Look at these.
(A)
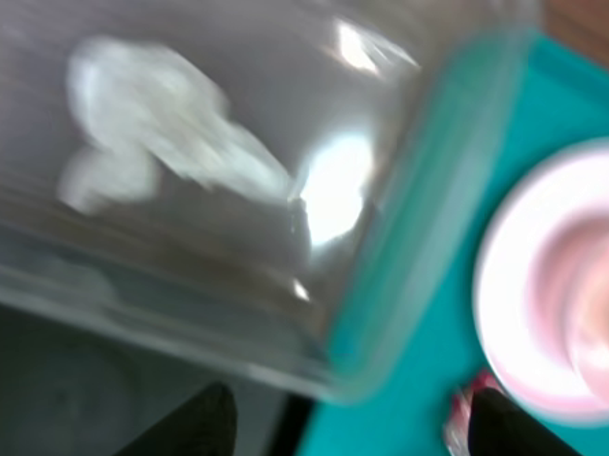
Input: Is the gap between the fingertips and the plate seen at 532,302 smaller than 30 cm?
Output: Yes.
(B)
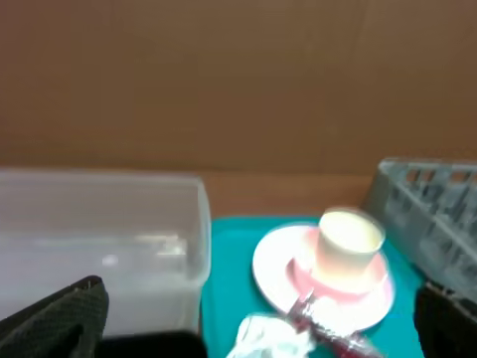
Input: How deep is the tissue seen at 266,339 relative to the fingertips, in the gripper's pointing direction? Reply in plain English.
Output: Still 12.7 cm.
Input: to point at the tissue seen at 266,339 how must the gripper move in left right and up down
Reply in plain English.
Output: Adjust 0.5 cm right and 18.6 cm down.
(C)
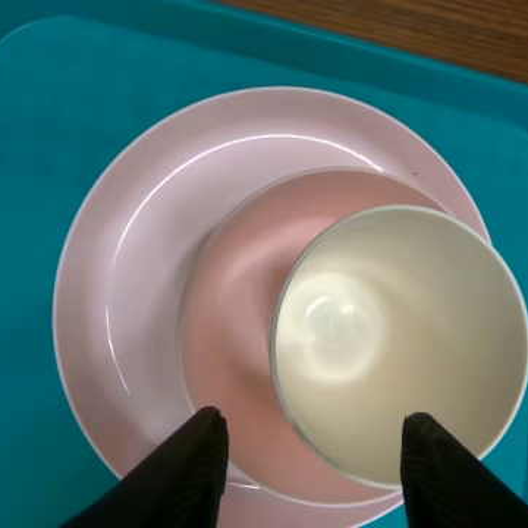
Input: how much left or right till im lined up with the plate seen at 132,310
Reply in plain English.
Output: Maybe 7.4 cm left.
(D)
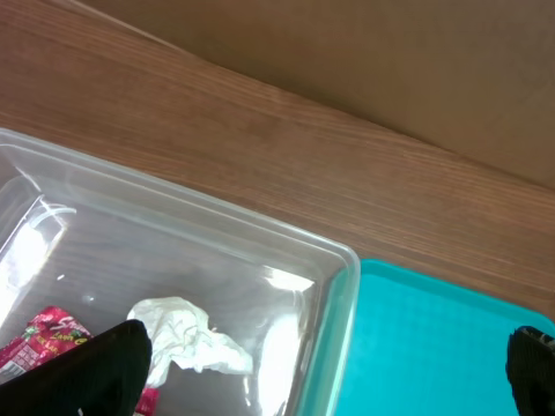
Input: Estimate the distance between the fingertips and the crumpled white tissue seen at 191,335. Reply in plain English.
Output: It measures 26.2 cm.
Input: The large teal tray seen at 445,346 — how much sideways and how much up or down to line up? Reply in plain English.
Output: Adjust 13.0 cm right and 25.3 cm down.
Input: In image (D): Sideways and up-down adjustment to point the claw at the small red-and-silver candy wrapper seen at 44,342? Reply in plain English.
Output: 23.1 cm left and 15.7 cm down to line up with the small red-and-silver candy wrapper seen at 44,342.
